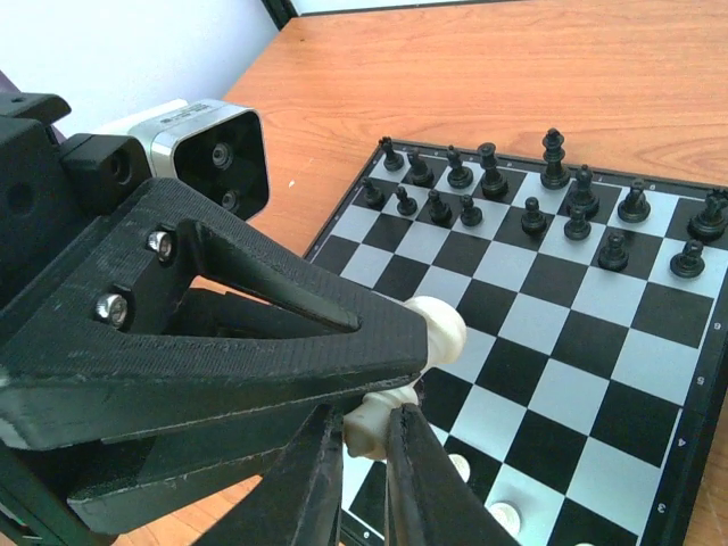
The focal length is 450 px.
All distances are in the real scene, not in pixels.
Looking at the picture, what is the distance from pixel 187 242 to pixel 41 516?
0.066 meters

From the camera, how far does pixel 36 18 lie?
1.571ft

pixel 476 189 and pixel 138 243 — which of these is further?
pixel 476 189

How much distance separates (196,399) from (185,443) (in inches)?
0.98

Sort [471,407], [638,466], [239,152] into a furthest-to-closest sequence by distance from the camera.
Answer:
[471,407]
[638,466]
[239,152]

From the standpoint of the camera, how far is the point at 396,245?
0.333 m

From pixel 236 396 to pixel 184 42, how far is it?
663 mm

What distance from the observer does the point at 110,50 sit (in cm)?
54.1

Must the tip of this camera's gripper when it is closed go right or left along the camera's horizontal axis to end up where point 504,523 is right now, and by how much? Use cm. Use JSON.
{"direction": "right", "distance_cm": 6.7}

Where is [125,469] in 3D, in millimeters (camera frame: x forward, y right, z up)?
(95, -51, -43)

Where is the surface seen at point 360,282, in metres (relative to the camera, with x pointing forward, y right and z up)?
(0.327, -0.003, -0.009)

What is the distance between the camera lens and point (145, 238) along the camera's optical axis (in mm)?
96

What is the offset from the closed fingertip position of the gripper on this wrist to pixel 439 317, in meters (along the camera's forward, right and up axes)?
(0.010, 0.017, 0.021)

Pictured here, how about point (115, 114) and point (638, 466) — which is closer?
point (638, 466)

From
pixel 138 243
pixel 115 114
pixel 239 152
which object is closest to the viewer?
pixel 138 243

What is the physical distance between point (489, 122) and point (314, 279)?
336 millimetres

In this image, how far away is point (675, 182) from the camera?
0.905ft

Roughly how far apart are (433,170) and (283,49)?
379 mm

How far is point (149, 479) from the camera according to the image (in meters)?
0.092

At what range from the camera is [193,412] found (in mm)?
83

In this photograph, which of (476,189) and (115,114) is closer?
(476,189)

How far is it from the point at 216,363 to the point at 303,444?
23mm

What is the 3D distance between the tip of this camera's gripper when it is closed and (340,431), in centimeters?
1.6

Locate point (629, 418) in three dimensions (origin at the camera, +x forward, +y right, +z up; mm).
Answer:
(219, 133, -73)

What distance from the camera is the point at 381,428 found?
0.092 m

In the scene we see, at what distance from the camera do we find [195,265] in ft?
0.370

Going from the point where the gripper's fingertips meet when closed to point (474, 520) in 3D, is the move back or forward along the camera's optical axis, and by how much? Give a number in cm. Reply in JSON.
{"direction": "back", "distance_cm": 4.4}
